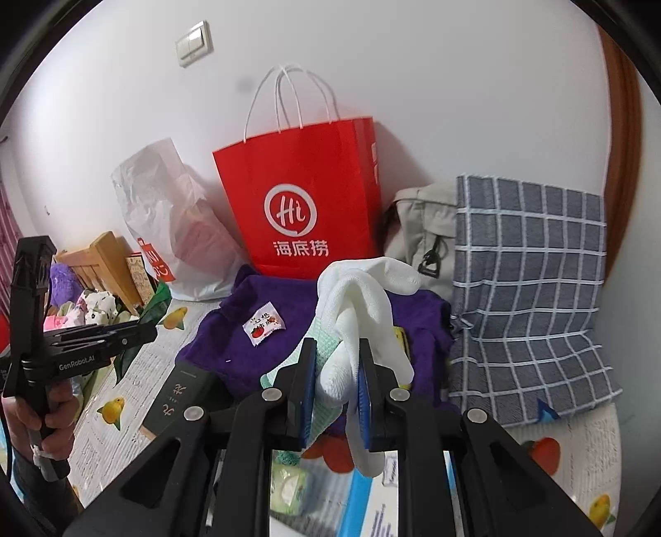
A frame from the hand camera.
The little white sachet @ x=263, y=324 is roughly 6.3 centimetres across.
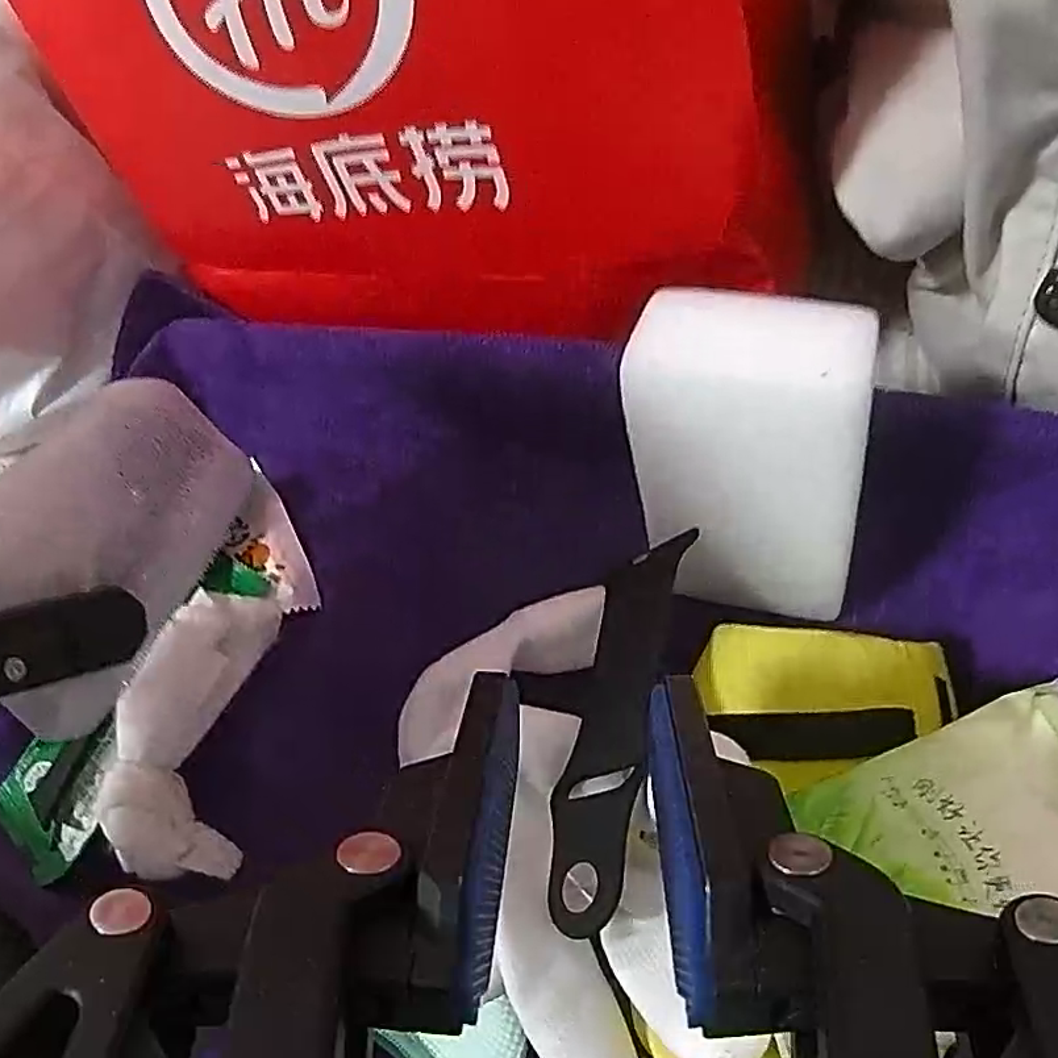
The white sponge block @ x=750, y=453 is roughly 5.0 centimetres across.
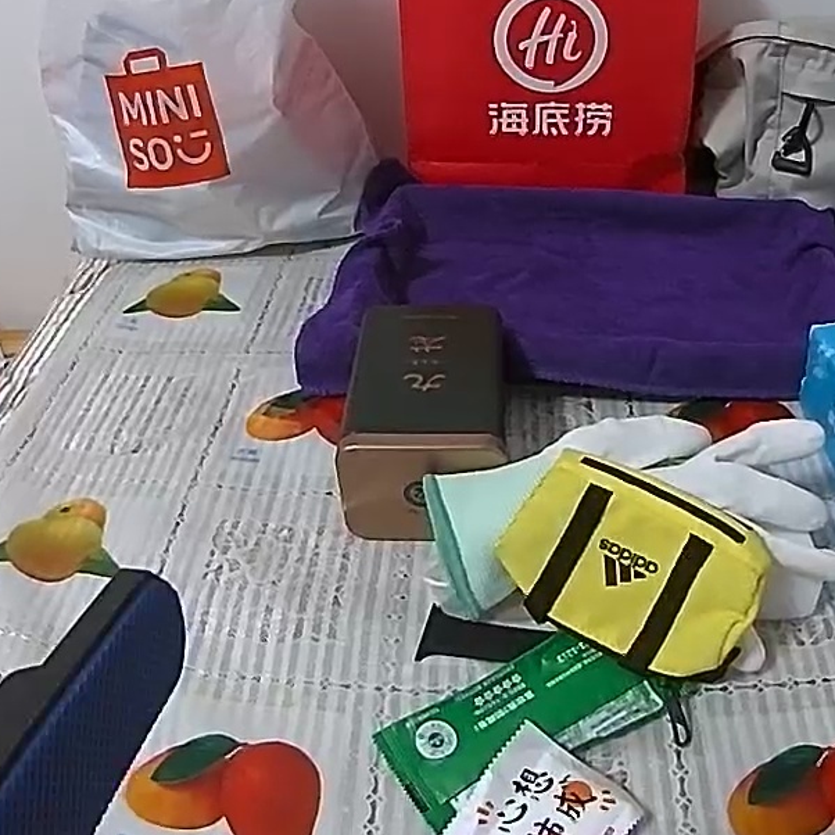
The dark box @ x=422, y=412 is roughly 7.8 centimetres across.
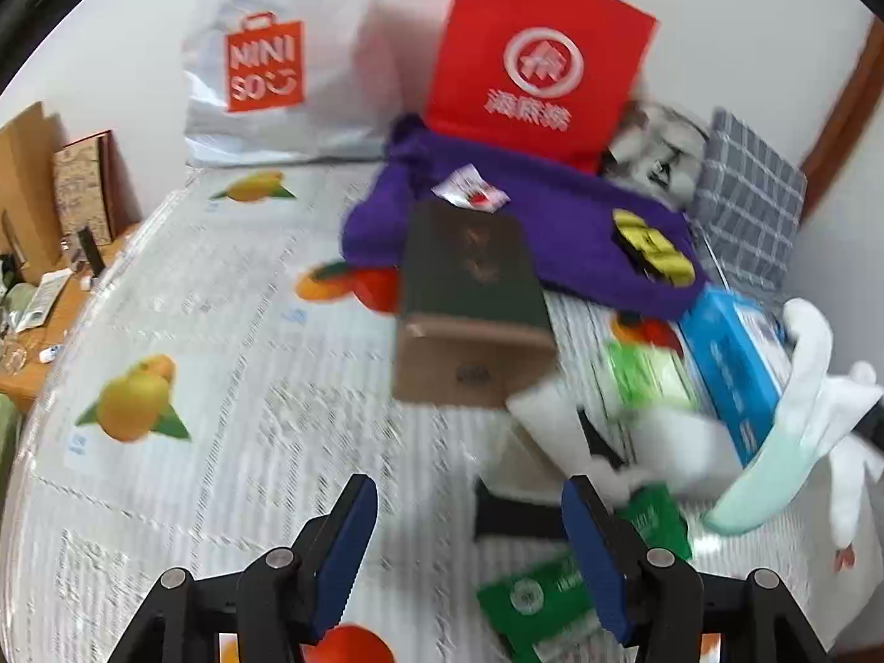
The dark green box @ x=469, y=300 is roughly 7.7 centimetres across.
